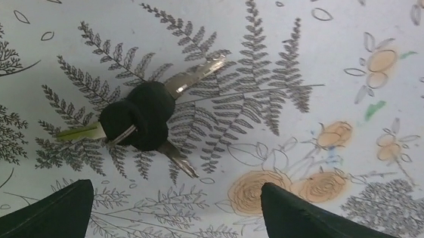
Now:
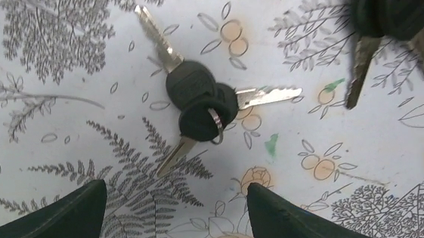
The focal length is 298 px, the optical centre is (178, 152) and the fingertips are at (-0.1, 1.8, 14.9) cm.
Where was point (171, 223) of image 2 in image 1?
[239, 138]
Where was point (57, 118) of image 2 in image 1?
out of view
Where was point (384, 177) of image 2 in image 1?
[418, 179]
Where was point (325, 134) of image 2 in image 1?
[414, 123]
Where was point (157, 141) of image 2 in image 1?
[290, 50]
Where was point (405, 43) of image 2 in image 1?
out of view
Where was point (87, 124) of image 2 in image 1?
out of view
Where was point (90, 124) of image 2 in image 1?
out of view
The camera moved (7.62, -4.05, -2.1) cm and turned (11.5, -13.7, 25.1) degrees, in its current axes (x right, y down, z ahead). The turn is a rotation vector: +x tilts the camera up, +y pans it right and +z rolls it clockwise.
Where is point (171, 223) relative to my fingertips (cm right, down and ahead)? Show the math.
In image 1: (239, 138)
Lens distortion: small
Without the rotation = (239, 138) rotated by (-11.5, 13.7, -25.1) degrees = (317, 155)
Disparity in x = 317 - 171 = 146 px
Pixels from centre = 317 - 178 = 139 px
Depth = (focal length * move right - pixels from centre * move ahead) / disparity = (298 * 7.62 - 139 * (-2.1)) / 146 = (2270.76 - (-291.9)) / 146 = 2562.66 / 146 = 17.6 cm
Right of the camera = (x - centre x) * depth / focal length = (171 - 178) * 17.6 / 298 = -0.4 cm
Down from the camera = (y - centre y) * depth / focal length = (223 - 152) * 17.6 / 298 = 4.2 cm
Offset = (right, down, depth) - fingertips = (-0.4, 4.2, 17.6) - (-0.1, 1.8, 14.9) = (-0.3, 2.4, 2.7) cm
Between the fingers? no
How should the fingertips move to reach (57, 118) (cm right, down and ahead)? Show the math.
In image 1: out of view, so can't triangulate
Depth: about 14.9 cm
Right of the camera = (x - centre x) * depth / focal length = (57 - 178) * 14.9 / 298 = -6.1 cm
Down from the camera = (y - centre y) * depth / focal length = (118 - 152) * 14.9 / 298 = -1.7 cm
Offset = (right, down, depth) - fingertips = (-6.1, -1.7, 14.9) - (-0.1, 1.8, 14.9) = (-6.0, -3.5, 0.0) cm
Between the fingers? no
